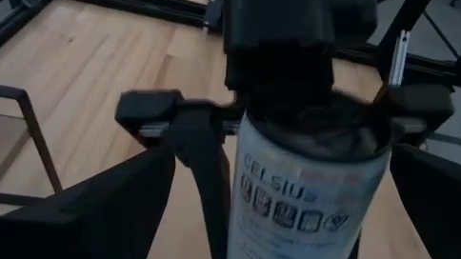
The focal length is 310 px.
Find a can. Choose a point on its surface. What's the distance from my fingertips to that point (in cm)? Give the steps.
Where the fingertips would meet: at (289, 160), depth ≈ 11.0 cm
Can: at (314, 147), depth ≈ 9.9 cm
Ahead = object depth − fingertip depth = 9.9 − 11.0 = -1.1 cm
Right of the fingertips ≈ 0.7 cm
Down from the fingertips ≈ -0.6 cm
Straight-line distance = √(ahead² + right² + down²) = √((-1.1)² + 0.7² + (-0.6)²) = 1.4 cm
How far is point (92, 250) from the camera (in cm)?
6.3
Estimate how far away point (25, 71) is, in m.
0.470
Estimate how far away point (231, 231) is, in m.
0.136
